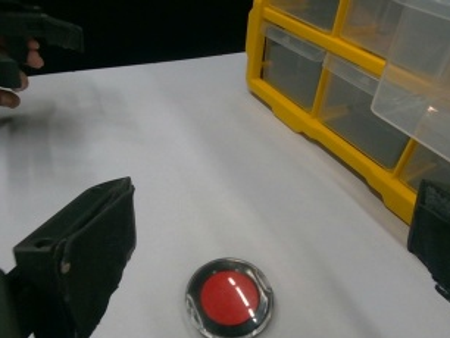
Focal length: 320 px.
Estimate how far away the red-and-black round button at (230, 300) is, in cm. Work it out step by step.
Real span ≈ 6.0 cm
Edges: (186, 300), (272, 300)
Span in pixels = 272 − 186 = 86 px
Distance = focal length × real span / span in pixels = 320 × 6.0 / 86 = 22.3 cm
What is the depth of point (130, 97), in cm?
44.0
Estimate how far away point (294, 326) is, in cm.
21.8
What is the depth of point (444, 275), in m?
0.07
